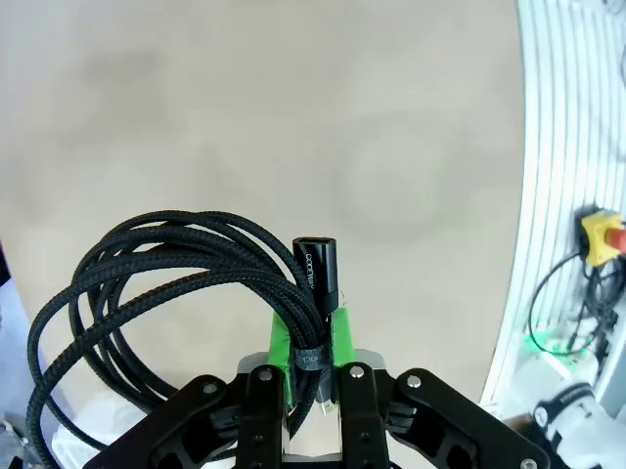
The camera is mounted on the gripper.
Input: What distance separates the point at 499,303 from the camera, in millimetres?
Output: 365 millimetres
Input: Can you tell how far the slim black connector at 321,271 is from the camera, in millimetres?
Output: 136 millimetres
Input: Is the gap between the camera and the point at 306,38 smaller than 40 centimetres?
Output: yes
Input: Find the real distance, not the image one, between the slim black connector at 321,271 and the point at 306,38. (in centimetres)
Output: 22.5 centimetres
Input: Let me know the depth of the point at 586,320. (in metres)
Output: 0.548 metres
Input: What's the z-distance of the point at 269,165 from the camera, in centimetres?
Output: 30.4 centimetres
